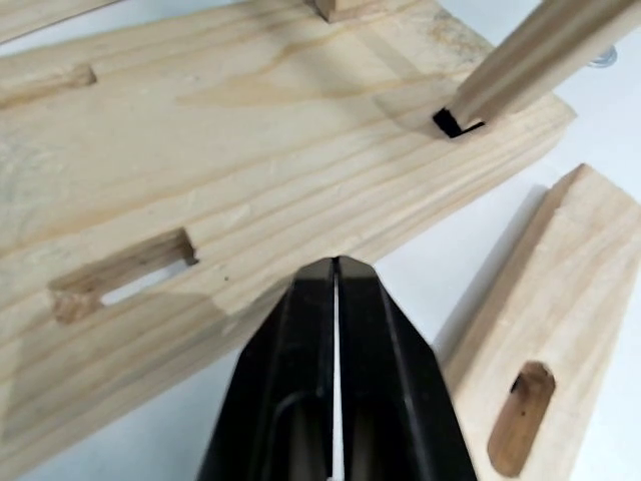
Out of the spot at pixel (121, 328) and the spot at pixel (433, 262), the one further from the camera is the spot at pixel (433, 262).
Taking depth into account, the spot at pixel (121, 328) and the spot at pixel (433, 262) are 4 inches apart.
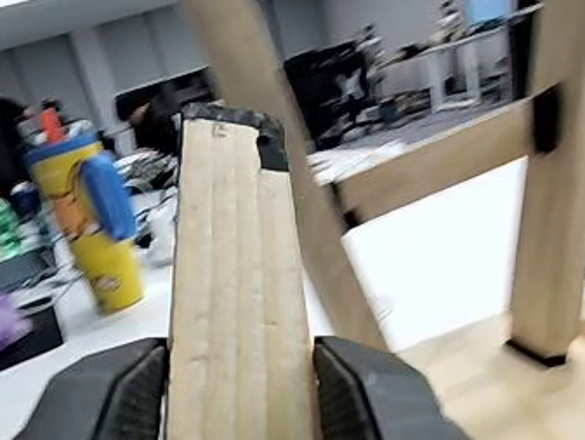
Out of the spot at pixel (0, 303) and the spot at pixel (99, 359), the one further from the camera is the spot at pixel (0, 303).
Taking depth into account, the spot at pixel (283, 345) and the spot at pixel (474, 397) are 8 inches apart.
